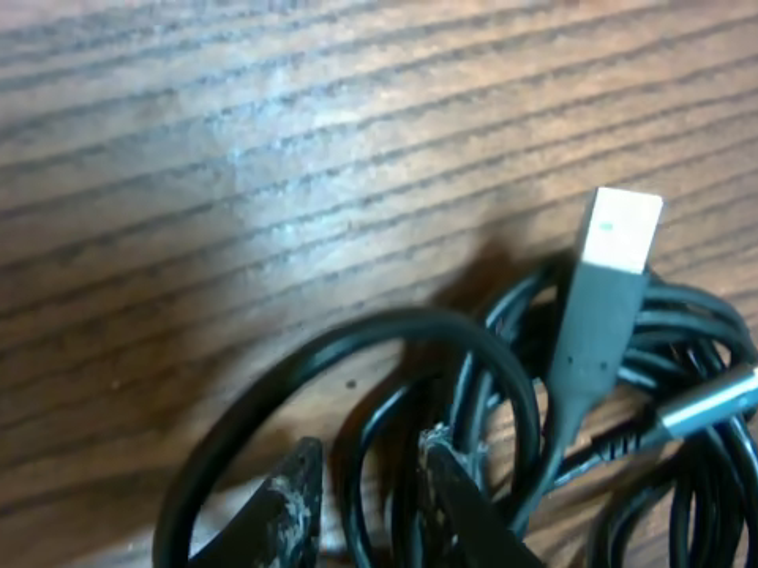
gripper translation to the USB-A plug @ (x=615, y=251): right 4.3 cm; up 3.7 cm; forward 1.4 cm
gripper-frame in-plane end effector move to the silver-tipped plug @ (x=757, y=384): right 8.0 cm; up 0.7 cm
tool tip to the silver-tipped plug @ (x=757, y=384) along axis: 1.6 cm
